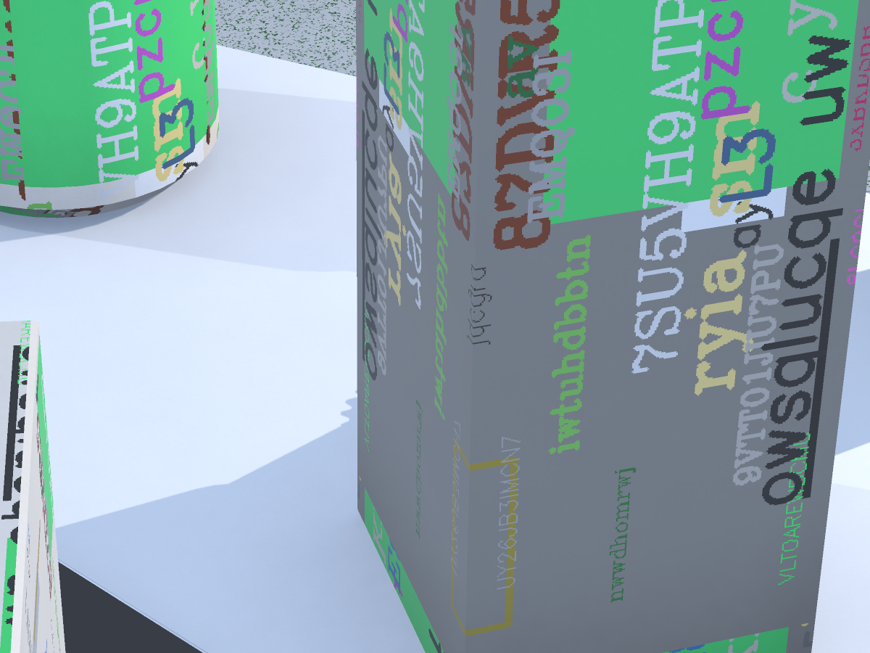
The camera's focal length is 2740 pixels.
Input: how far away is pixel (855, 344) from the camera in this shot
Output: 62.6 cm.
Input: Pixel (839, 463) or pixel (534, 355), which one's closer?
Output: Pixel (534, 355).
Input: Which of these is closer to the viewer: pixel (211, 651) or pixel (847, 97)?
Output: Pixel (847, 97).
